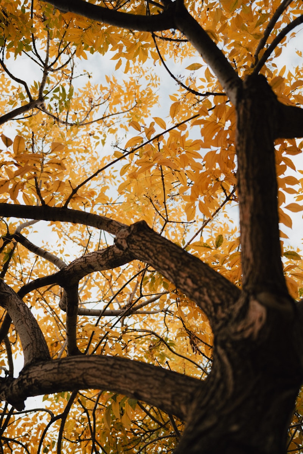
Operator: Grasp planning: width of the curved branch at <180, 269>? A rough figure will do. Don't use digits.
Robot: fourteen centimetres
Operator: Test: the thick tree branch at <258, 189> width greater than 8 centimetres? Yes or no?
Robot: yes
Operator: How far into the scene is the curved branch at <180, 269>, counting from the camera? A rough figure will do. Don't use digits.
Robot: one hundred fifty-six centimetres
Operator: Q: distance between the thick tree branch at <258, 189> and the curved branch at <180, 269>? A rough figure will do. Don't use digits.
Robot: forty-seven centimetres
